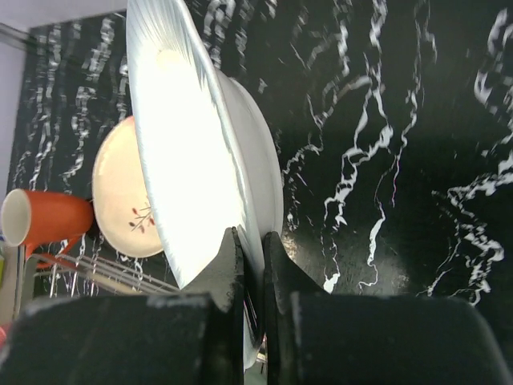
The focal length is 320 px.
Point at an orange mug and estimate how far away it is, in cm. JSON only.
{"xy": [36, 218], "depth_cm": 43.7}
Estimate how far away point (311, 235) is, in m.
0.345
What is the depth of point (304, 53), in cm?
35.9
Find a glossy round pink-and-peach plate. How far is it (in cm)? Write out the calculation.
Position in the image: (123, 212)
Opposite edges: (107, 135), (134, 257)
Size in the image = √((134 - 107)² + (257 - 135)²) = 125 px
True size ≈ 19.5 cm
Distance from the camera = focal length × true size / size in the image = 320 × 19.5 / 125 = 49.9 cm
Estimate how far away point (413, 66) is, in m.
0.304
